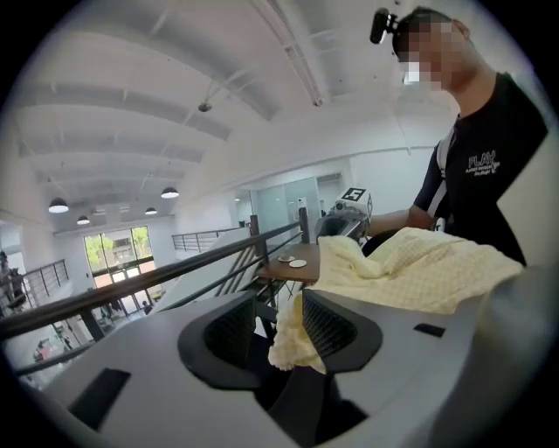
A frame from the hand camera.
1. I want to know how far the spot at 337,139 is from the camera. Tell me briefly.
The camera is 2.4 m from the spot at 337,139.
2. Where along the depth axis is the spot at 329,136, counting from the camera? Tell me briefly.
The spot at 329,136 sits about 2.4 m away.
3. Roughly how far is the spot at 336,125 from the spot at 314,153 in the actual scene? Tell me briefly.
Best guess: 0.8 m.
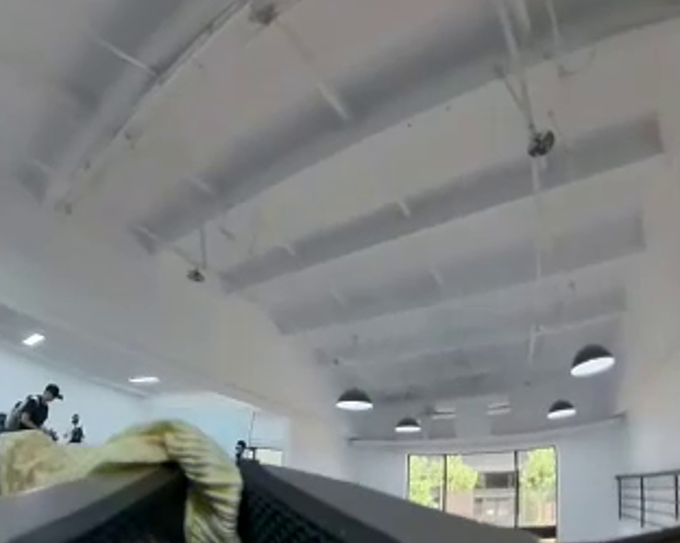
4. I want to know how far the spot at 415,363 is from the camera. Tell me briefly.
The camera is 6.7 m from the spot at 415,363.
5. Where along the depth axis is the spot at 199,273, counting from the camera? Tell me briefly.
The spot at 199,273 sits about 3.2 m away.
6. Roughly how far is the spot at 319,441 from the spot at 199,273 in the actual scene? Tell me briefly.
Best guess: 5.1 m.
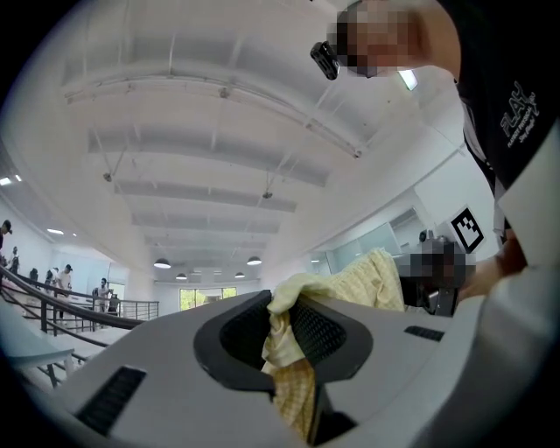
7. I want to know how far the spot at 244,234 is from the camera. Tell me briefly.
The camera is 5.6 m from the spot at 244,234.
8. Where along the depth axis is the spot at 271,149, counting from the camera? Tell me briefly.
The spot at 271,149 sits about 2.6 m away.
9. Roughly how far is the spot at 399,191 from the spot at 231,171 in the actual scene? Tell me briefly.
Best guess: 3.7 m.
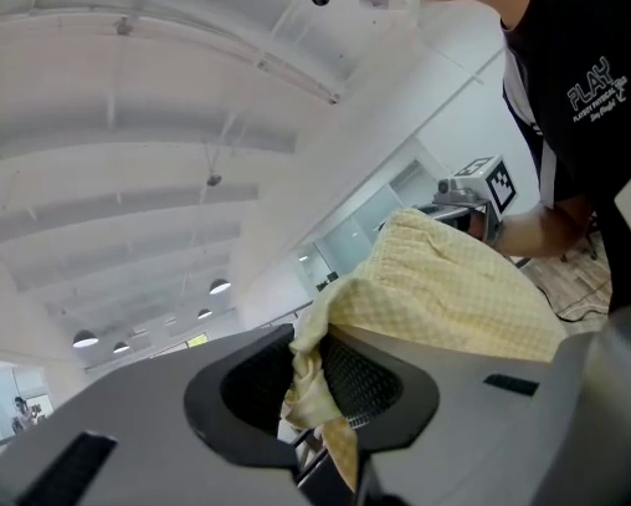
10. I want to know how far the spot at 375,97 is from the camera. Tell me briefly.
The camera is 2.2 m from the spot at 375,97.
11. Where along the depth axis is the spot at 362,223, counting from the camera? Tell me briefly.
The spot at 362,223 sits about 5.3 m away.
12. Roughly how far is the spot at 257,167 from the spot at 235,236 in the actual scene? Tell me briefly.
Best guess: 2.6 m.
